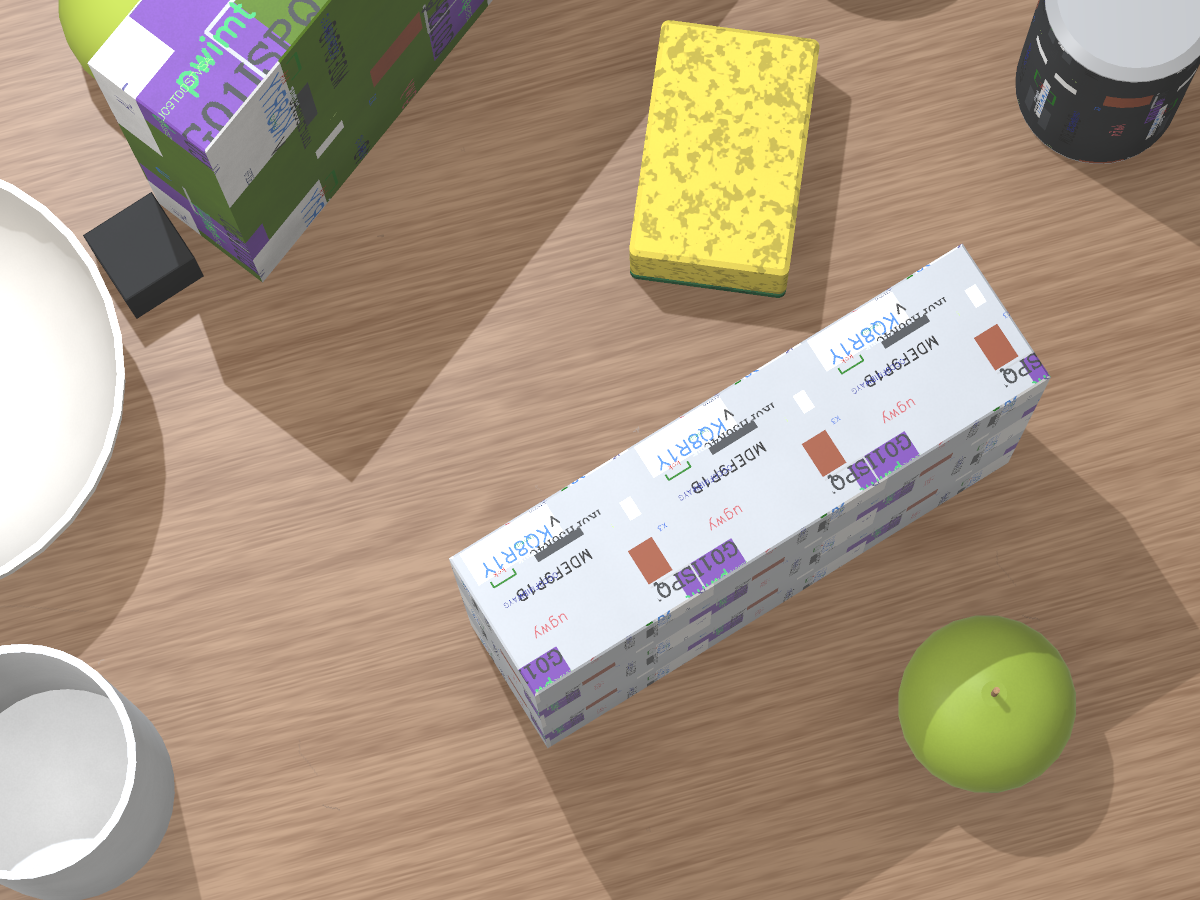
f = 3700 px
Q1. At what distance from the camera does the block seen at column 144, row 255 appear?
A) 0.78 m B) 1.45 m
A1. B

Q2. From this vantage point, how far off is the spot at column 431, row 444?
A) 0.82 m B) 2.63 m C) 0.45 m D) 1.47 m
A2. D

Q3. Along the viewing direction, how far away is the sponge seen at column 723, row 159?
A) 2.61 m B) 1.44 m
A3. B

Q4. distance camera the box seen at column 751, row 495
A) 0.74 m B) 1.30 m C) 0.24 m D) 0.42 m
A4. B

Q5. Tell me the distance from the camera to the spot at column 135, row 821.
A) 1.36 m B) 0.64 m C) 0.94 m D) 1.99 m
A5. A

Q6. From this vantage point, how far off is the spot at column 495, row 568?
A) 2.12 m B) 1.29 m C) 0.79 m D) 0.48 m
A6. B

Q7. The spot at column 456, row 166 — depth?
A) 0.69 m B) 1.49 m
A7. B

